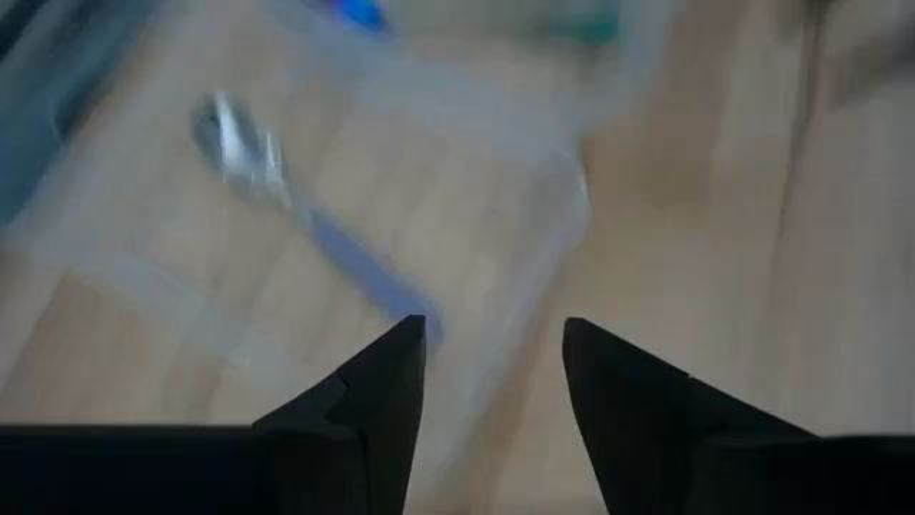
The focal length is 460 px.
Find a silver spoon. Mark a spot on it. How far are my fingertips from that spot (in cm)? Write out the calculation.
Where the fingertips would meet: pixel (503, 342), depth ≈ 11.0 cm
Silver spoon: pixel (239, 148), depth ≈ 23.6 cm
Forward = object depth − fingertip depth = 23.6 − 11.0 = 12.6 cm
Right of the fingertips ≈ -12.3 cm
Down from the fingertips ≈ -7.7 cm
Distance = √(forward² + right² + down²) = √(12.6² + (-12.3)² + (-7.7)²) = 19.2 cm
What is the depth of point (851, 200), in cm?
27.0
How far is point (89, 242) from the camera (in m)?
0.23
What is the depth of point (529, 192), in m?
0.25
